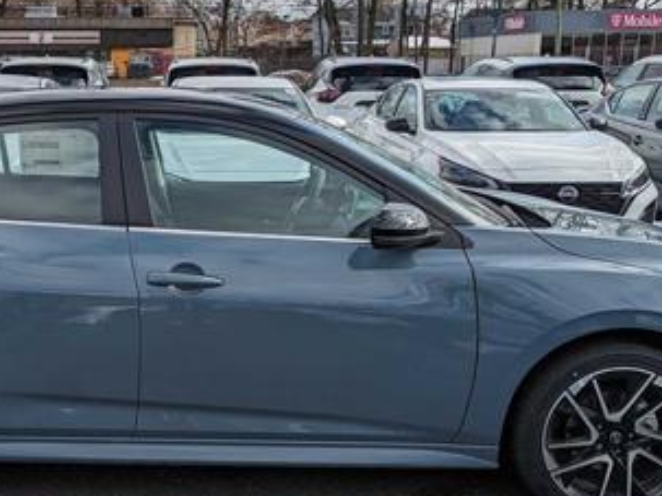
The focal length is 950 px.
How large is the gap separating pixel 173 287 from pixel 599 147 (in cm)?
625

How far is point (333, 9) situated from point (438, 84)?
2177 inches

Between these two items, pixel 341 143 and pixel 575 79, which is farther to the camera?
pixel 575 79

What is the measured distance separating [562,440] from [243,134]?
162 cm

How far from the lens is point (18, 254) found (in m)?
3.24

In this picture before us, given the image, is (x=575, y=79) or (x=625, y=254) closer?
(x=625, y=254)

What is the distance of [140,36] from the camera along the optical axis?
6231 centimetres

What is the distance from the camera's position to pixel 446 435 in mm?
3521

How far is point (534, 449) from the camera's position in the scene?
358 centimetres

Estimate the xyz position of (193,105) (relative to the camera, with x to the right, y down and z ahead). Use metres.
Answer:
(-0.51, -0.53, 3.51)

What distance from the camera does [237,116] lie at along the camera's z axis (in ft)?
11.5

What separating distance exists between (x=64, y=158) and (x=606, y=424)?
86.6 inches

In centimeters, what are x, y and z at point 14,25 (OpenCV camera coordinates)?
(-2042, -1444, 5983)

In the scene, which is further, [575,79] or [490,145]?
[575,79]

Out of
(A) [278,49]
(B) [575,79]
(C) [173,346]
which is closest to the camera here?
(C) [173,346]

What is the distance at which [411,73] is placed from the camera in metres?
17.0

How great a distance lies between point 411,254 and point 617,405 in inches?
37.1

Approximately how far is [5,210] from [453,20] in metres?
78.8

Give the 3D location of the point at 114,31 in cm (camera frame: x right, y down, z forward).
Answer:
(-1429, -1430, 6204)

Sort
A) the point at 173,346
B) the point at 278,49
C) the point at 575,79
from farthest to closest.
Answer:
1. the point at 278,49
2. the point at 575,79
3. the point at 173,346

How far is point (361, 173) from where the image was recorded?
3.51 meters

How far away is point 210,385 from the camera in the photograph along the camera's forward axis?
336 cm

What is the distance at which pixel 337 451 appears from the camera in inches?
137
